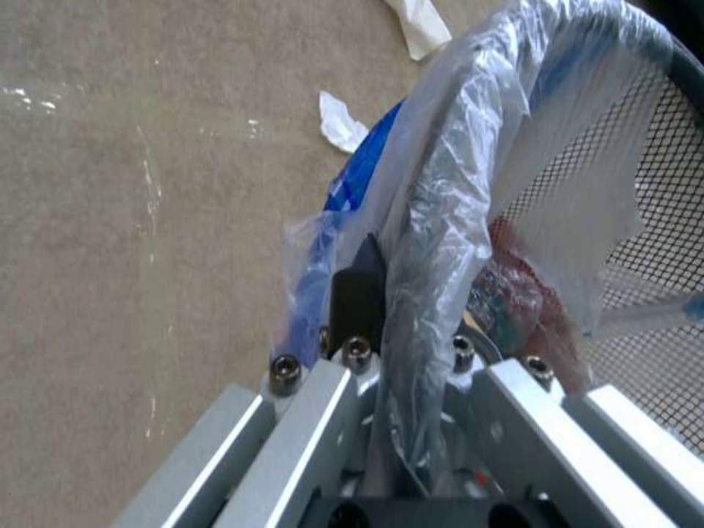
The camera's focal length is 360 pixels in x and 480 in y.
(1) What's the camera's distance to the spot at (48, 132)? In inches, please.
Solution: Depth: 17.9 in.
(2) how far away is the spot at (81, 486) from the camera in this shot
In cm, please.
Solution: Its depth is about 37.1 cm.
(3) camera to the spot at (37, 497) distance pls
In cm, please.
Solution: That's 35.3 cm.
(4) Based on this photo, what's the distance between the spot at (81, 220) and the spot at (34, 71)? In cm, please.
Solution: approx 17.0 cm
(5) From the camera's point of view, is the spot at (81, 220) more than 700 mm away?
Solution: nope
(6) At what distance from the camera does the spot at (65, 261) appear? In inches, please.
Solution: Maybe 16.6 in.
